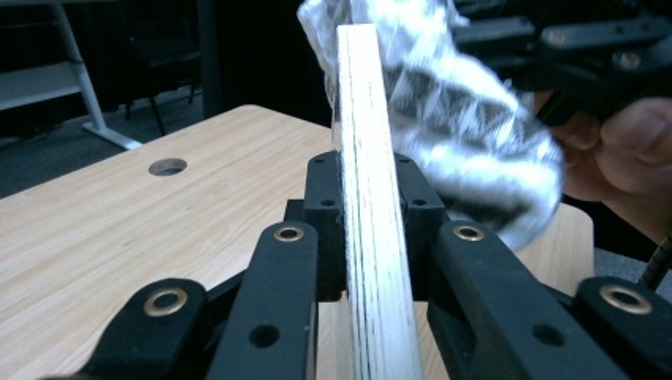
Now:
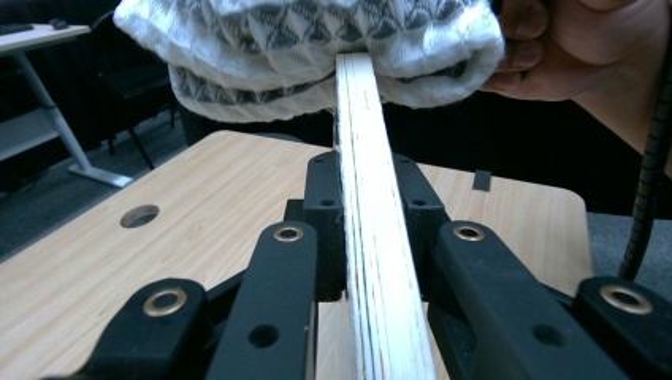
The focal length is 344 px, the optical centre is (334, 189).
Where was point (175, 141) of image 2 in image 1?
[190, 117]
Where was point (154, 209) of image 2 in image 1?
[181, 164]
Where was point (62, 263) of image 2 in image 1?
[91, 195]
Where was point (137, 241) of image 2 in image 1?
[163, 188]
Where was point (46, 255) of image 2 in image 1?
[76, 186]
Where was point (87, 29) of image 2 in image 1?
out of view
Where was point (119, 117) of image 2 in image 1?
[141, 84]
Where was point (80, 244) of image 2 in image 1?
[109, 182]
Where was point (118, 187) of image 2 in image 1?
[129, 151]
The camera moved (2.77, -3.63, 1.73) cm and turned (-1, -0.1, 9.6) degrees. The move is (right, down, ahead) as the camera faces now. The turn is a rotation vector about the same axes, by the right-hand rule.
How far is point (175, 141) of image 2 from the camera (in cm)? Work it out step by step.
In image 1: (190, 117)
Lens distortion: small
With the camera's turn undone = (190, 117) rotated by (1, 0.1, -9.6) degrees = (180, 136)
Shift in x = 180 - 175 = 5 px, too small to triangulate
Depth by eye ≈ 201.3 cm
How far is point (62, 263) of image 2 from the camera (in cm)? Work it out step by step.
In image 1: (91, 195)
Lens distortion: small
With the camera's turn undone = (91, 195) rotated by (1, 0.1, -9.6) degrees = (96, 229)
Shift in x = 96 - 62 = 34 px
Pixels from centre = 96 - 334 = -238 px
Depth = (focal length * move right - pixels from centre * move ahead) / shift = (344 * 2.77 - (-238) * 1.73) / 34 = (952.88 - (-411.74)) / 34 = 1364.62 / 34 = 40.1 cm
